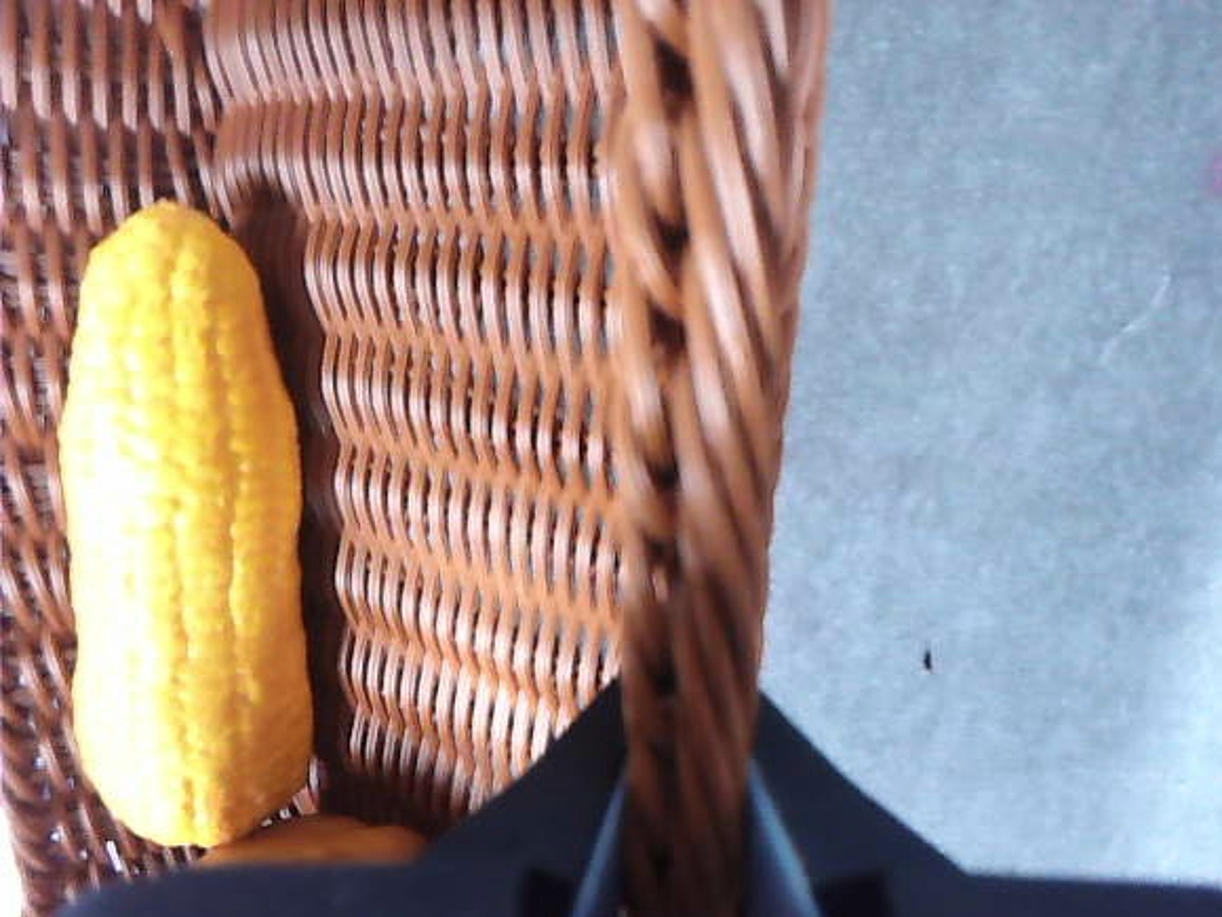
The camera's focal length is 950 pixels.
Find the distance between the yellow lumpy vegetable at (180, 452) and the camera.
17.0 cm.

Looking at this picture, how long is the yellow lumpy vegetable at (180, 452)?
12.1 cm.

